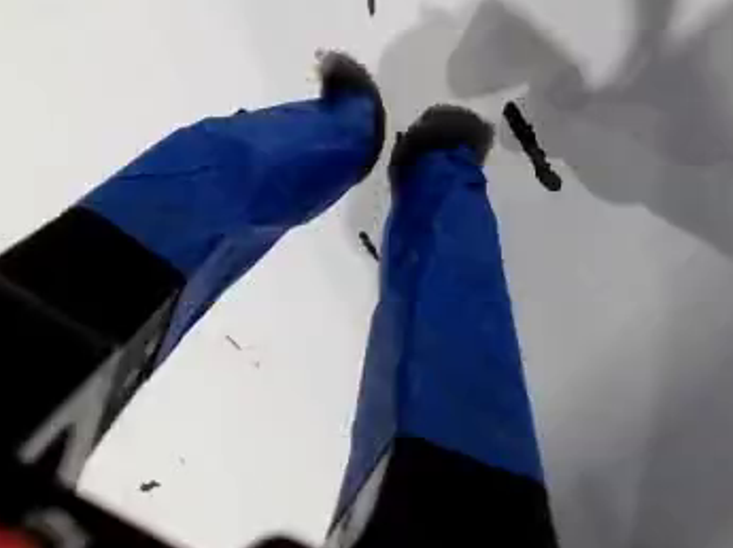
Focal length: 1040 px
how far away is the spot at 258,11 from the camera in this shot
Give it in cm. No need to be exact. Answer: About 19 cm.
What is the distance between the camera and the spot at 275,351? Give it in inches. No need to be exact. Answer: Somewhere near 8 in.
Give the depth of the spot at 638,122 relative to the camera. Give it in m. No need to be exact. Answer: About 0.16 m from the camera.
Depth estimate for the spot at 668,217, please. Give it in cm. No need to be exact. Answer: It's about 16 cm away.
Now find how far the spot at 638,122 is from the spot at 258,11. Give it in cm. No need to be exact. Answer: Roughly 7 cm.
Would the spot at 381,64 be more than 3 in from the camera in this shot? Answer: Yes.
